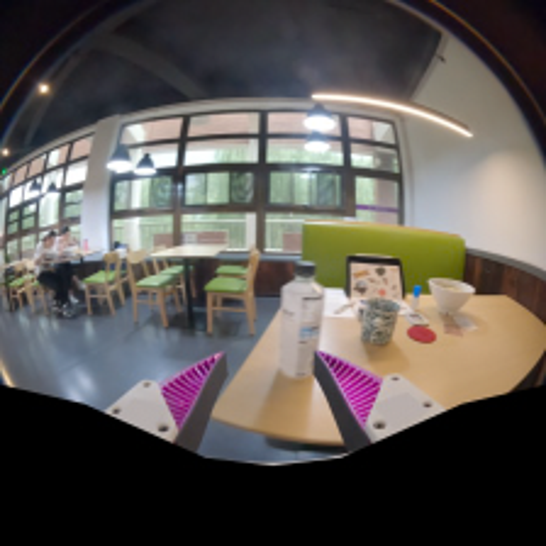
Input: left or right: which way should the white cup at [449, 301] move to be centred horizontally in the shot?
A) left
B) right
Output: A)
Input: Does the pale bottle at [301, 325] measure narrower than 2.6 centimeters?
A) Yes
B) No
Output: B)
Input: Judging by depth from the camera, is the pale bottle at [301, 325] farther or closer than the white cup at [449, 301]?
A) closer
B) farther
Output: A)
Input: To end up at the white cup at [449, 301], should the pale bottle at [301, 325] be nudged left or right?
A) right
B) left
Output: A)
